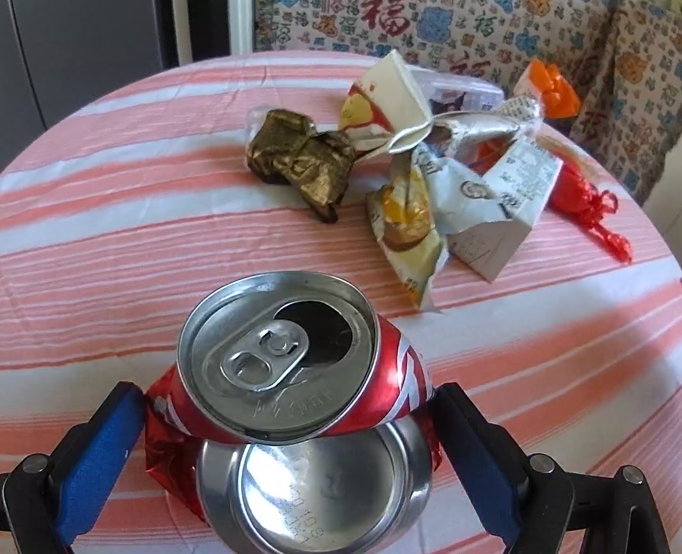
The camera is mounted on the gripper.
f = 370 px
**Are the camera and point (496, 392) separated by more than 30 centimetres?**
no

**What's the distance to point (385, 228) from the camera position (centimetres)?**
18.2 centimetres

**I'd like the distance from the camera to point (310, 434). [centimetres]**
8.0 centimetres

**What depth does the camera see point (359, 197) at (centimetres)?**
23.6 centimetres

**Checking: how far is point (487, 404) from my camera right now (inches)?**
6.1 inches

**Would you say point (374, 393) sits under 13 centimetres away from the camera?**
yes

